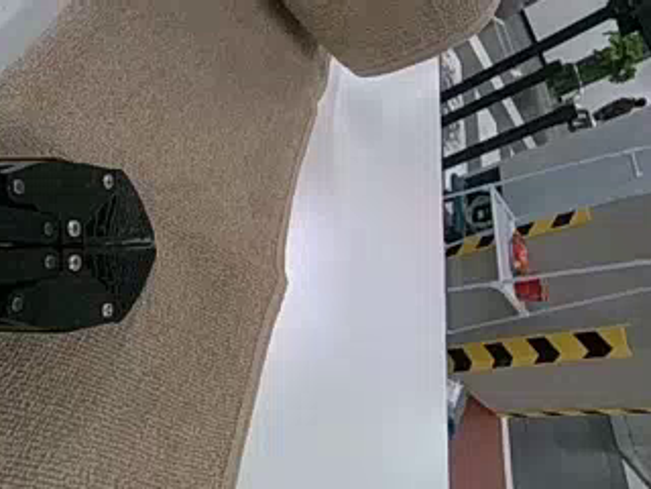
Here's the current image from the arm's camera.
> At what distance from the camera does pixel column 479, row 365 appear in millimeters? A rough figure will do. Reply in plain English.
Pixel column 479, row 365 lies at roughly 2117 mm from the camera.
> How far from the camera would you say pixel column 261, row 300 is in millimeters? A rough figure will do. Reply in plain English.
Looking through the camera, pixel column 261, row 300 is about 260 mm away.
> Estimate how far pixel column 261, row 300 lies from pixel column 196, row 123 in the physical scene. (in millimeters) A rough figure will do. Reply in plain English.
Taking depth into account, pixel column 196, row 123 and pixel column 261, row 300 are 113 mm apart.
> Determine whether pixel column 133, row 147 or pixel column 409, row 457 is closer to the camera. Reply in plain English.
Between pixel column 133, row 147 and pixel column 409, row 457, the lens is nearest to pixel column 133, row 147.
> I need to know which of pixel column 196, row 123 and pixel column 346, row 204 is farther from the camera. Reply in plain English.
Seen from the camera, of pixel column 196, row 123 and pixel column 346, row 204 the further one is pixel column 346, row 204.
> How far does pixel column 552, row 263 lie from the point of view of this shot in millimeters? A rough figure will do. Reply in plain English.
The depth at pixel column 552, row 263 is 2131 mm.
